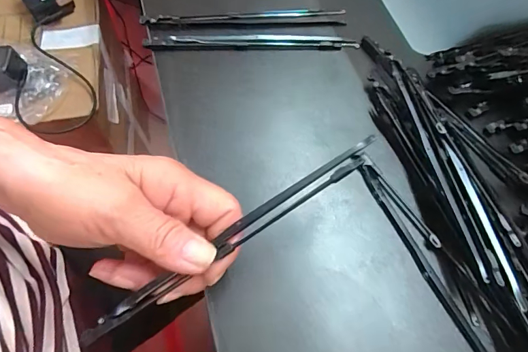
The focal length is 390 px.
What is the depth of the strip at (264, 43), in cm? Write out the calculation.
Edge pixels: (143, 43), (359, 43)
Physical span: about 19.5 cm
Span in pixels = 359 - 143 = 216 px
Distance = focal length * physical span / span in pixels = 390 * 19.5 / 216 = 35.2 cm
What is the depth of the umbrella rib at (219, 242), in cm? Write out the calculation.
Edge pixels: (79, 339), (374, 139)
Physical span: about 19.6 cm
Span in pixels = sqrt((374 - 79)^2 + (339 - 139)^2) = 356 px
Distance = focal length * physical span / span in pixels = 390 * 19.6 / 356 = 21.5 cm
